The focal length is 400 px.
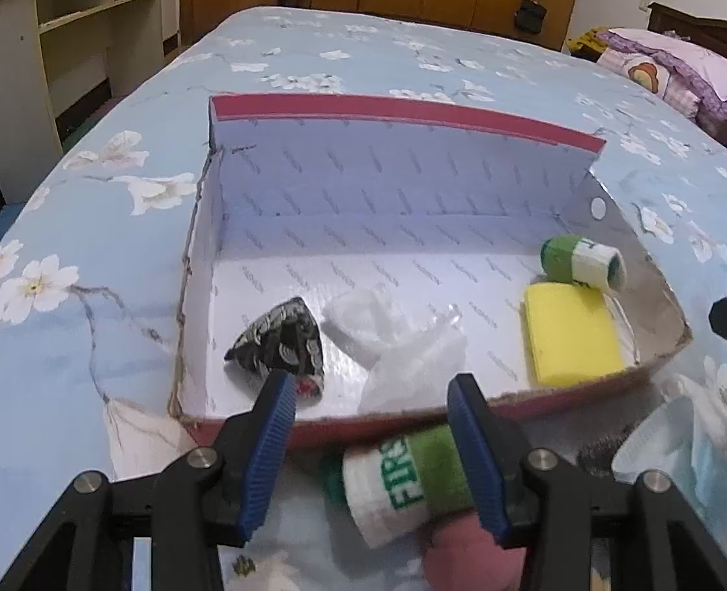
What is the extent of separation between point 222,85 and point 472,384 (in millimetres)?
507

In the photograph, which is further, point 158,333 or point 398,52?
point 398,52

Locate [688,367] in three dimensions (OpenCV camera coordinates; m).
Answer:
(0.238, 0.056, 0.219)

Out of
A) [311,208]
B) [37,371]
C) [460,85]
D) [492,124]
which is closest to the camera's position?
[37,371]

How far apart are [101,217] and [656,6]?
270.3 cm

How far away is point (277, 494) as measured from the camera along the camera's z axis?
0.155m

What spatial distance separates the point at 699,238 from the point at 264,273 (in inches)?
18.68

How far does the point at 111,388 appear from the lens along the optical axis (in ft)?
0.548

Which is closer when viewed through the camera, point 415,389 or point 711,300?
point 415,389

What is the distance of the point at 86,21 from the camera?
1.192 metres

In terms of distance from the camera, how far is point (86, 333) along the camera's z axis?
182 mm

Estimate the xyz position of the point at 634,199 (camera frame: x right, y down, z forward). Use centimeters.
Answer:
(30.5, -10.6, 36.5)

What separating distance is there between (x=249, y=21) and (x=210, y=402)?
1.068 metres

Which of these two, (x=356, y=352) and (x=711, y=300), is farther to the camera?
(x=711, y=300)

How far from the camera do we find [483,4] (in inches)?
86.12

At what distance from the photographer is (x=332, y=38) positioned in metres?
0.713

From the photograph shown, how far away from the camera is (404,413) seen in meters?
0.140

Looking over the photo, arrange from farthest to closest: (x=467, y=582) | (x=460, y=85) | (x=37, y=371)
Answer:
(x=460, y=85) → (x=37, y=371) → (x=467, y=582)

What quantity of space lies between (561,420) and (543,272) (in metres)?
0.115

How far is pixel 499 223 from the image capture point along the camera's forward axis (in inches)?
11.63

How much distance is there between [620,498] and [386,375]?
120 mm

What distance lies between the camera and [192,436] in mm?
142

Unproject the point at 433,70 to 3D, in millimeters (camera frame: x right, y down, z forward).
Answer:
(120, -385, 601)
